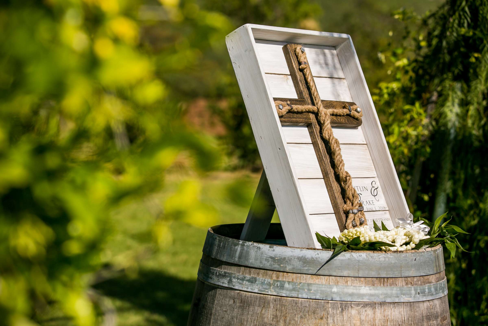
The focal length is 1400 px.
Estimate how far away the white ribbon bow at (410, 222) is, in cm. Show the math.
Endpoints: (396, 219), (429, 228)
Real size ≈ 8.8 cm
Size in the image = √((429 − 396)² + (228 − 219)²) = 34 px
Distance = focal length × real size / size in the image = 1400 × 8.8 / 34 = 362.4 cm
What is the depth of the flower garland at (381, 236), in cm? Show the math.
Endpoints: (340, 233), (429, 237)
Real size ≈ 21.9 cm
Size in the image = √((429 − 340)² + (237 − 233)²) = 89 px
Distance = focal length × real size / size in the image = 1400 × 21.9 / 89 = 344.5 cm
